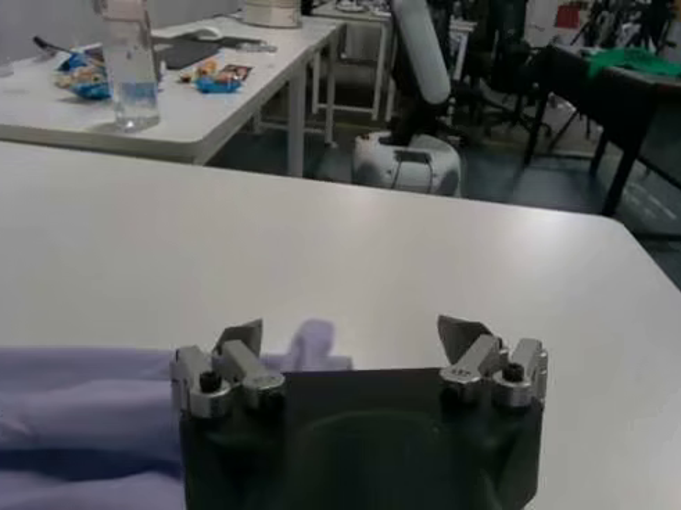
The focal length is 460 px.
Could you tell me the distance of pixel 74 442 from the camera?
0.260 metres

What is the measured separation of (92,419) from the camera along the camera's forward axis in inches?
10.42

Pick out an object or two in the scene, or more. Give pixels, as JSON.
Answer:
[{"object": "shirt", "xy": [40, 401]}]

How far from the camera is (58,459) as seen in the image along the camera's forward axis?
0.260 meters

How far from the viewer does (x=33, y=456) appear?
26.0 cm

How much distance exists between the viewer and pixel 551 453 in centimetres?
28.1
